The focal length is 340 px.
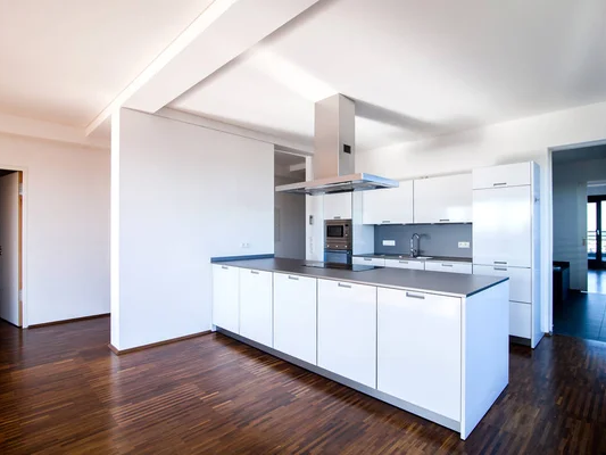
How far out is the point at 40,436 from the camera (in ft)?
6.66

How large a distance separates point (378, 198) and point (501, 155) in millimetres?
1732

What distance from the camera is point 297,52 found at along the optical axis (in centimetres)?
258

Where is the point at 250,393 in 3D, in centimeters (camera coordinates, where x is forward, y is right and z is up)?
(262, -41, -129)

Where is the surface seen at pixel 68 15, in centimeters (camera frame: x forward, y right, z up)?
(211, -149, 135)

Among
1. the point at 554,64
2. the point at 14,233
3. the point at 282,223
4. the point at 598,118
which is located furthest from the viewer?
the point at 282,223

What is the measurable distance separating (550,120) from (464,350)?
11.2 feet

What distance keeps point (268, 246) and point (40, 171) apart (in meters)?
3.23

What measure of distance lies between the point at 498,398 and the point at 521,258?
1819 mm

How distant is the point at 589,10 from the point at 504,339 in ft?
7.41

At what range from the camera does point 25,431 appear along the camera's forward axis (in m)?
2.07

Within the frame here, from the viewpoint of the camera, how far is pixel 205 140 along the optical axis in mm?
4118

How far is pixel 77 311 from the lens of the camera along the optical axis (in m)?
4.74

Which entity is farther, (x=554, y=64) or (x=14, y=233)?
(x=14, y=233)

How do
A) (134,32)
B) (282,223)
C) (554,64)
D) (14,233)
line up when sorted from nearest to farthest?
1. (134,32)
2. (554,64)
3. (14,233)
4. (282,223)

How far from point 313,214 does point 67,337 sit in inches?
152

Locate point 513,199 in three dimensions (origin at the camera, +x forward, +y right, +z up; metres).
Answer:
(3.82, 2.34, 0.31)

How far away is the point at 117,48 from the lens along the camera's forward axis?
2501mm

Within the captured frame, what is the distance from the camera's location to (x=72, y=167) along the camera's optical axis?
471 cm

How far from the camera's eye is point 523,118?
4.21m

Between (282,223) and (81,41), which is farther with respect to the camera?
(282,223)

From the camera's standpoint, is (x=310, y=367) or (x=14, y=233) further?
(x=14, y=233)

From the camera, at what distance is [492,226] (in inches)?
157
